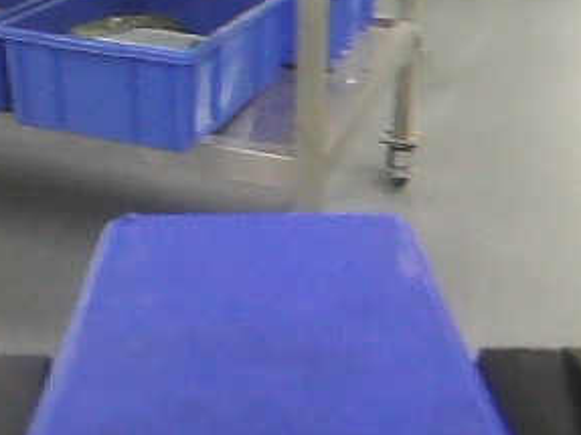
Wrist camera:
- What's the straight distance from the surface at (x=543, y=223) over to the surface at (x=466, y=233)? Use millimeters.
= 171
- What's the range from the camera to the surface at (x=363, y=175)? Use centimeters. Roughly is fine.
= 232
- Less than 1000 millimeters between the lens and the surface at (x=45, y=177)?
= No
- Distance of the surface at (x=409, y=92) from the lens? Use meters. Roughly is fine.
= 2.26
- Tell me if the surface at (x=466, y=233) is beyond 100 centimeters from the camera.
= Yes
